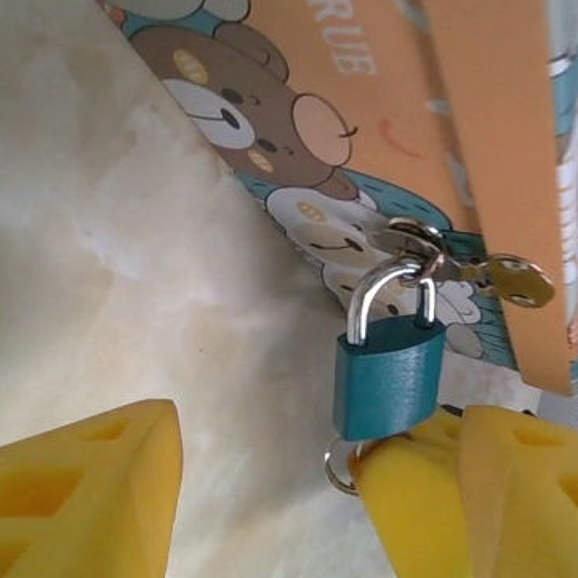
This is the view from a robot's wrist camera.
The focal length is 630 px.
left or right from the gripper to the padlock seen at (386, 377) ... right
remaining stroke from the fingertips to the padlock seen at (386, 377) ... 3.4 cm
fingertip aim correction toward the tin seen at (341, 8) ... 0.2 cm to the right, 6.0 cm up
